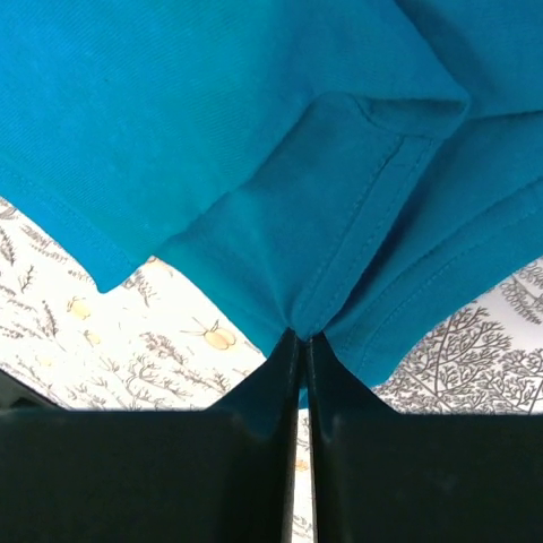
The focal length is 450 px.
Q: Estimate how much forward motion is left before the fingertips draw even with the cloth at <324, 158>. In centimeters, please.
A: 1.4 centimetres
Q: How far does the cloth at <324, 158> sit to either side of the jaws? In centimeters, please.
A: right 0.5 centimetres
